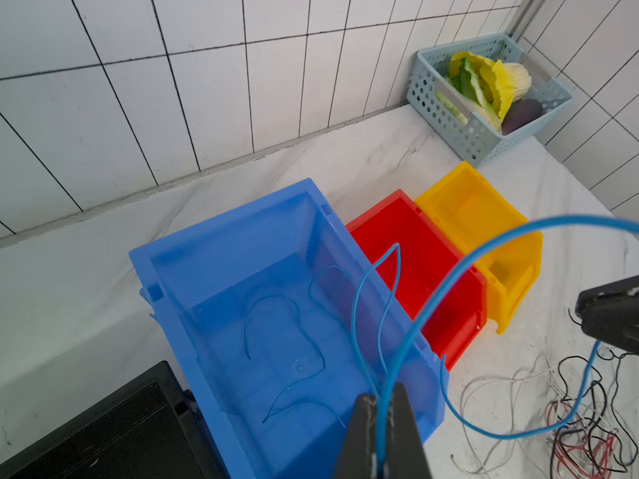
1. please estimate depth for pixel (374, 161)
46.8 centimeters
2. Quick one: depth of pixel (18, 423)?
27.3 centimeters
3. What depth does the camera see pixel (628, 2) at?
43.0 centimeters
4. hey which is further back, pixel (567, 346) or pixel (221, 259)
pixel (567, 346)
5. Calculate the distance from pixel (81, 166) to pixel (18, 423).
20.3 centimeters
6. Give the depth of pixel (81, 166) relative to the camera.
31.8 centimeters
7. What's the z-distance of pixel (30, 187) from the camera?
31.0 centimeters
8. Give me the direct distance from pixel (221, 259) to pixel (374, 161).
28.2 centimeters
